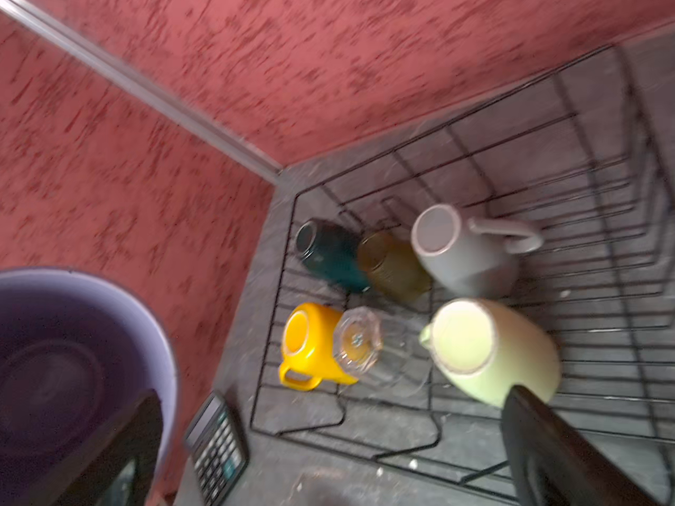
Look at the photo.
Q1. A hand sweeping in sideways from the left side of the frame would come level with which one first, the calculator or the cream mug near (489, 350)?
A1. The calculator

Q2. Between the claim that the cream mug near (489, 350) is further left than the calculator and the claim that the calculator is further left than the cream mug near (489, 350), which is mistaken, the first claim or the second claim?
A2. The first claim

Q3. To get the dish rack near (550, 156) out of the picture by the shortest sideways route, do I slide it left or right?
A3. Right

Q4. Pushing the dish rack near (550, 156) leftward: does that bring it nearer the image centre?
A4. Yes

